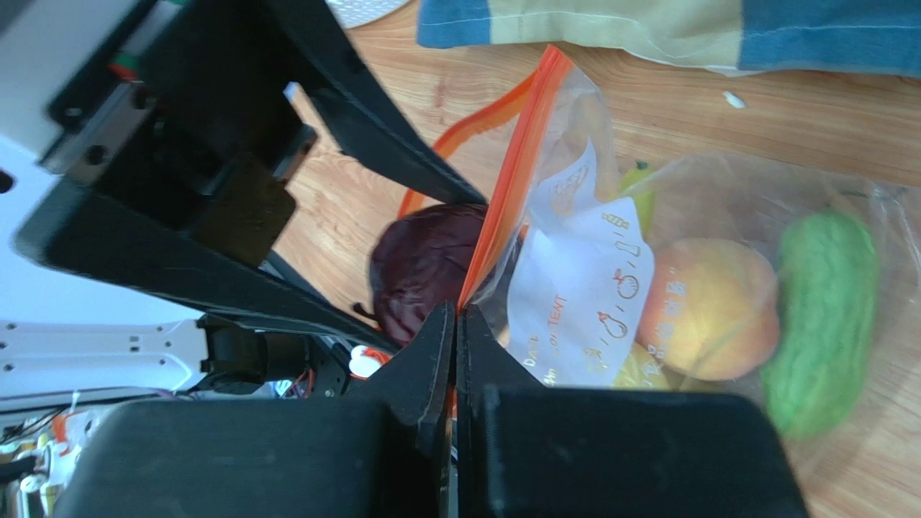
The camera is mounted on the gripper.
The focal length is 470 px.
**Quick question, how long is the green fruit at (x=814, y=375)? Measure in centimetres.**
13.2 centimetres

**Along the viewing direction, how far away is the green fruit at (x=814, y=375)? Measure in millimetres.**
256 millimetres

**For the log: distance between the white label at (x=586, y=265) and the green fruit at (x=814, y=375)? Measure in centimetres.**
18.7 centimetres

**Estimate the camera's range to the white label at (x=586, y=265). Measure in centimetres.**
16.9 centimetres

